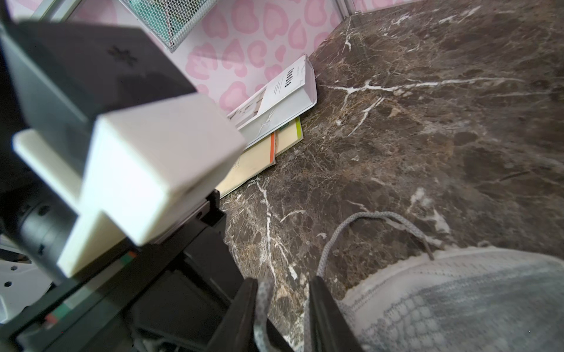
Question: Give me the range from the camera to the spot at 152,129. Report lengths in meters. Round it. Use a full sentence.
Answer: Measured from the camera, the spot at 152,129 is 0.05 meters away.

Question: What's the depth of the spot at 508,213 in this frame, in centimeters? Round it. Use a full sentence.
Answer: In camera coordinates, the spot at 508,213 has a depth of 14 centimeters.

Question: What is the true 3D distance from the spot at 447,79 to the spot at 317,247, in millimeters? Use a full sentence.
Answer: Going straight from the spot at 447,79 to the spot at 317,247 covers 240 millimeters.

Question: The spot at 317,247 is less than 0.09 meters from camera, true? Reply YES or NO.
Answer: NO.

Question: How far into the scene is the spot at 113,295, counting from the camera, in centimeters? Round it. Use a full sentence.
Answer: Seen from the camera, the spot at 113,295 lies at a depth of 7 centimeters.

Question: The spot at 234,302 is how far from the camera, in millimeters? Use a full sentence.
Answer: From the viewpoint of this photo, the spot at 234,302 is 75 millimeters away.

